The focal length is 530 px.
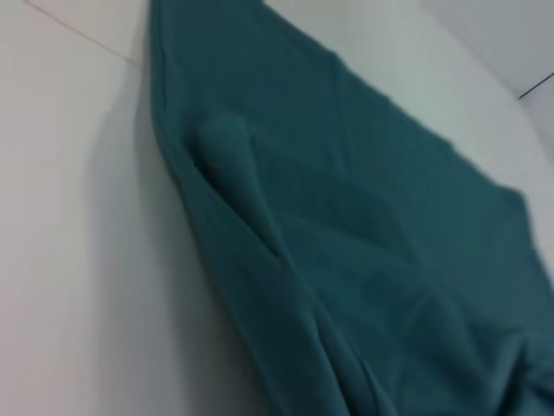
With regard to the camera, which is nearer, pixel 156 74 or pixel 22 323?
pixel 22 323

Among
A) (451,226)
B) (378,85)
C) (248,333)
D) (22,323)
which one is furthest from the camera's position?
(378,85)

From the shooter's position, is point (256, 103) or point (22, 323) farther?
point (256, 103)

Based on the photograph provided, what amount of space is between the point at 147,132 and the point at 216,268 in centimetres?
8.3

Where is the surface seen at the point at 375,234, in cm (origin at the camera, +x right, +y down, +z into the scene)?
(7.5, 1.7, 38.1)

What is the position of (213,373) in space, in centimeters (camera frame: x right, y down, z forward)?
(-2.4, 6.9, 22.5)

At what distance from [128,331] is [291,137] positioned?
0.678ft

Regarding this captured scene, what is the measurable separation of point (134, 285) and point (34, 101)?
0.309ft

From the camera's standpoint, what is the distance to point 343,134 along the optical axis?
0.433 m

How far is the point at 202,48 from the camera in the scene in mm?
353

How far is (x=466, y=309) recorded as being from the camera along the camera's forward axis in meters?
0.413

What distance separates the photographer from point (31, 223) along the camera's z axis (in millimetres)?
204

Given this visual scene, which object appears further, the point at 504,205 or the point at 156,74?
the point at 504,205

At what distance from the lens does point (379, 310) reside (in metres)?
0.337

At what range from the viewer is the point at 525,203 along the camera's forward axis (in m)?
0.689

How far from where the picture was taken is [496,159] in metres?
0.730

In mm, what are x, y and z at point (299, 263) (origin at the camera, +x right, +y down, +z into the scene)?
(16, 30, 304)

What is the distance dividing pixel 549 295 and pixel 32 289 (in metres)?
0.548

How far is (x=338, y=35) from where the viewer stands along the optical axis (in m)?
0.554

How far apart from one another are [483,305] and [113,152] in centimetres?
33.5

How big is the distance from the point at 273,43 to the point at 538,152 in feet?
2.324

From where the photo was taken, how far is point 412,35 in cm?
76.9

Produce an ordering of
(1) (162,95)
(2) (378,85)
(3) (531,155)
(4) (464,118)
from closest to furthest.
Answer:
1. (1) (162,95)
2. (2) (378,85)
3. (4) (464,118)
4. (3) (531,155)
